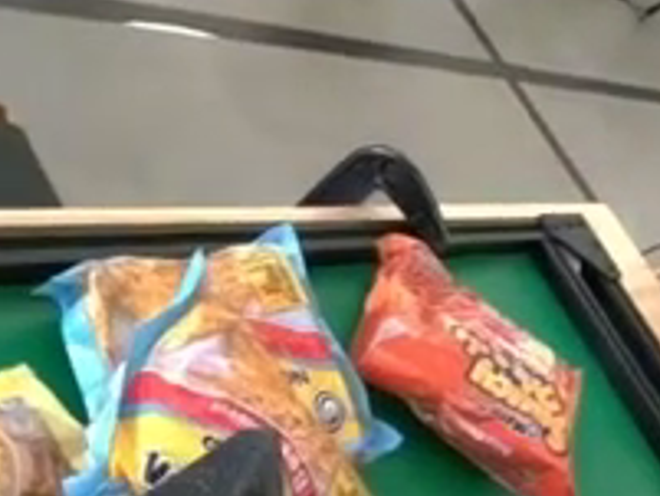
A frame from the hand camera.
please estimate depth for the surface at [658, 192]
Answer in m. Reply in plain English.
The surface at [658, 192] lies at roughly 3.517 m from the camera.
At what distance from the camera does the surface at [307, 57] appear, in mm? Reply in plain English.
From the lens, the surface at [307, 57] is about 2603 mm away.
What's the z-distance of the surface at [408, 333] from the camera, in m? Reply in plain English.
In camera coordinates, the surface at [408, 333] has a depth of 0.551 m.
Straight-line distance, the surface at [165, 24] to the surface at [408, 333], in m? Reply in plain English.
The 3D distance between the surface at [165, 24] and the surface at [408, 333] comes to 1.880 m.
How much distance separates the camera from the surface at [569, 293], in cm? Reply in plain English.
The z-distance from the camera to the surface at [569, 293] is 74.7 cm.
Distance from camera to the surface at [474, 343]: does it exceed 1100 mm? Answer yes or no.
No
